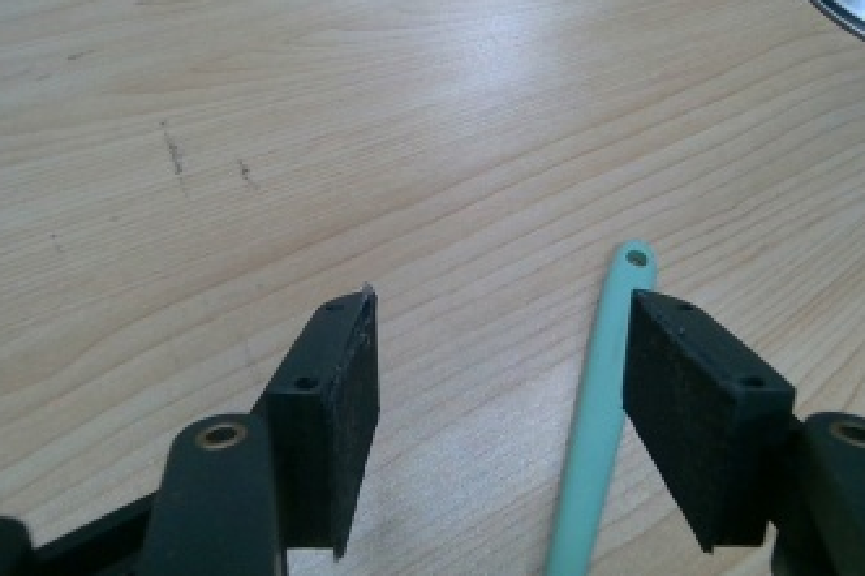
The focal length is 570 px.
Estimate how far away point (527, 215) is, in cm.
19.7
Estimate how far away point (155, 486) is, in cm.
14.6
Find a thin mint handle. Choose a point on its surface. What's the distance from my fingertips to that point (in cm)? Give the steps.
Where the fingertips would meet: at (494, 339), depth ≈ 11.4 cm
Thin mint handle: at (597, 420), depth ≈ 15.6 cm
Forward = object depth − fingertip depth = 15.6 − 11.4 = 4.2 cm
Right of the fingertips ≈ 3.2 cm
Down from the fingertips ≈ 2.5 cm
Total distance = √(forward² + right² + down²) = √(4.2² + 3.2² + 2.5²) = 5.8 cm
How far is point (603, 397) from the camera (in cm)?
16.0
